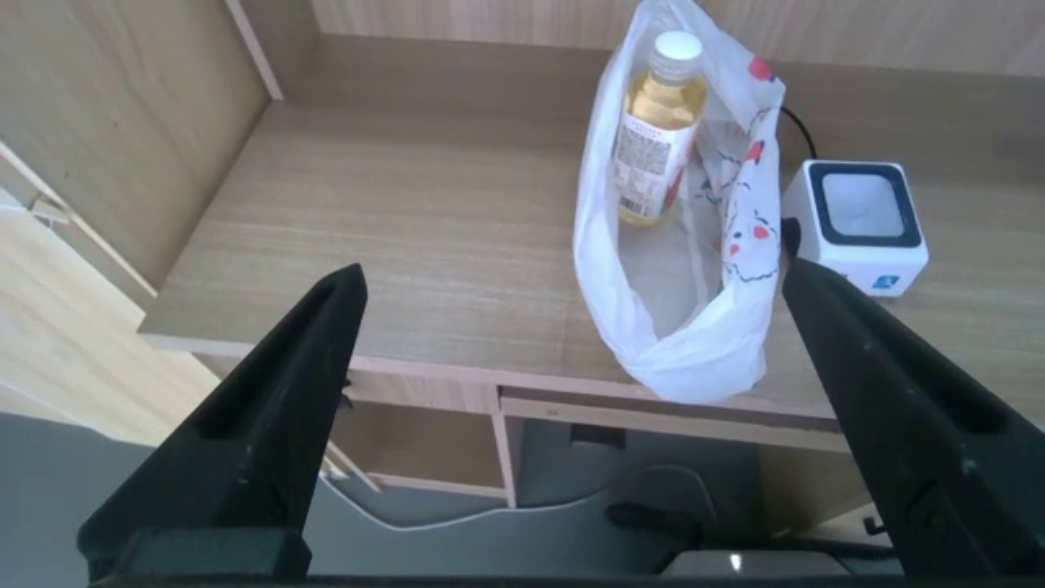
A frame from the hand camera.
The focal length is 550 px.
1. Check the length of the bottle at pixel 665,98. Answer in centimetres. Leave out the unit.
16.8
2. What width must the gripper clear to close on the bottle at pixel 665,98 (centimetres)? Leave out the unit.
5.9
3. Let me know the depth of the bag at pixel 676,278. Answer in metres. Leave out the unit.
0.491
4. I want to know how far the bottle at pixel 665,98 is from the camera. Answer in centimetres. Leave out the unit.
41.2
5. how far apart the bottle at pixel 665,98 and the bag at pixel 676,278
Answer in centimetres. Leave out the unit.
15.8
